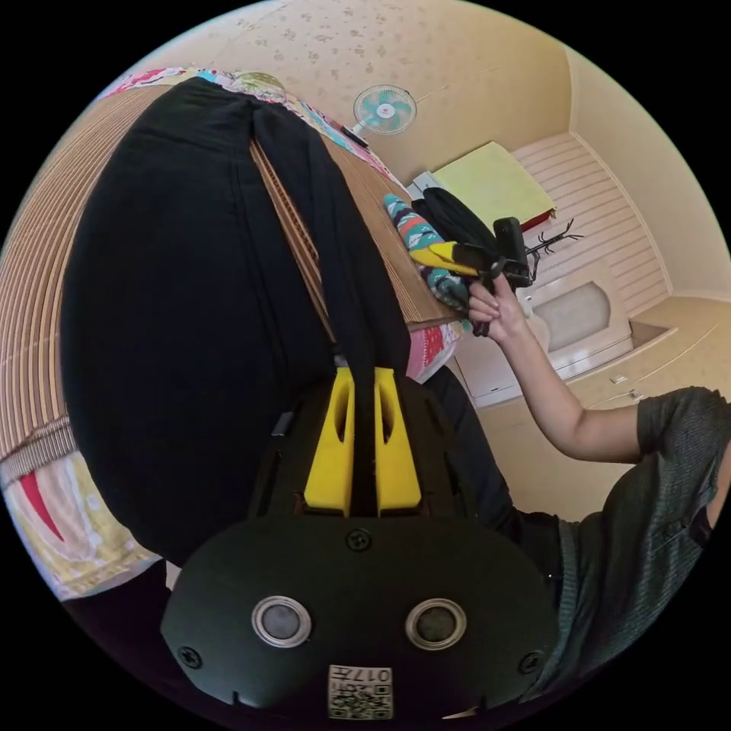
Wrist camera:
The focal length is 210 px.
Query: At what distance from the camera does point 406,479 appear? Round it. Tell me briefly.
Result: Approximately 7 cm.
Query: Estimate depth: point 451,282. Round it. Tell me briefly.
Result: 47 cm or so.
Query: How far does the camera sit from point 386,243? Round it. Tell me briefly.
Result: It's roughly 41 cm from the lens.
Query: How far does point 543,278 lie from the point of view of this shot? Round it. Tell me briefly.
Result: Somewhere near 166 cm.
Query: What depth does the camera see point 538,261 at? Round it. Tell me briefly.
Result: Its depth is about 161 cm.
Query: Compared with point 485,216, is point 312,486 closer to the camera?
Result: yes
